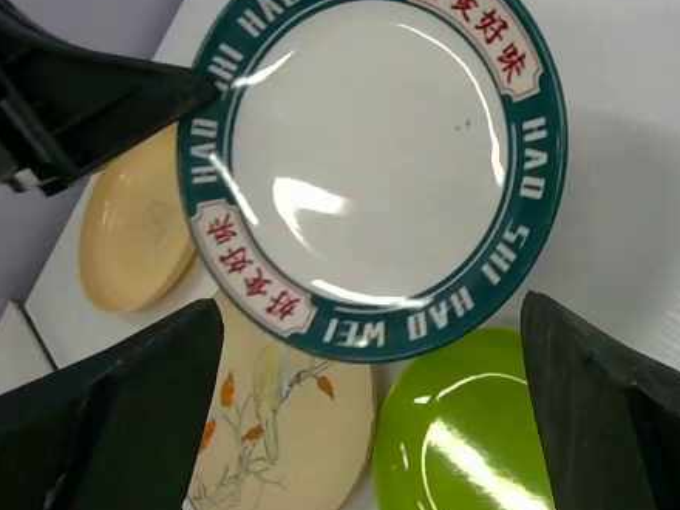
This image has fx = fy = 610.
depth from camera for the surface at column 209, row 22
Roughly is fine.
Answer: 0.66 meters.
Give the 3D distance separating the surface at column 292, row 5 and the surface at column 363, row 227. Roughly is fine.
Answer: 0.12 meters.
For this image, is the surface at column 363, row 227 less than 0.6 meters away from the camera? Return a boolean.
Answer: True
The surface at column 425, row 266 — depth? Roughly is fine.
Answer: 0.28 meters.
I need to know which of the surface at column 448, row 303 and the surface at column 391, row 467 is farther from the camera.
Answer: The surface at column 391, row 467.
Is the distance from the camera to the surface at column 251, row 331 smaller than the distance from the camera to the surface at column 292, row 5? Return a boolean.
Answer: False
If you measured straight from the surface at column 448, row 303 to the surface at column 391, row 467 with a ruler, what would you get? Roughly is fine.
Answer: 0.15 meters.
